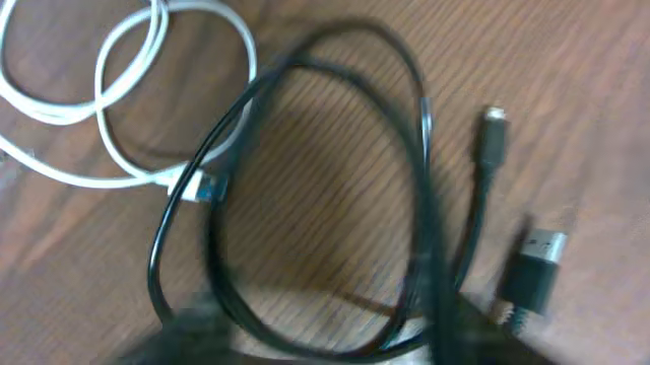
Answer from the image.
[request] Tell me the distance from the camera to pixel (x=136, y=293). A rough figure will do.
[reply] It's roughly 148 mm from the lens.
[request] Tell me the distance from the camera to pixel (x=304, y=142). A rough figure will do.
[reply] It's roughly 155 mm from the lens.
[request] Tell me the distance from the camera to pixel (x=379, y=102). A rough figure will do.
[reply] It's roughly 156 mm from the lens.
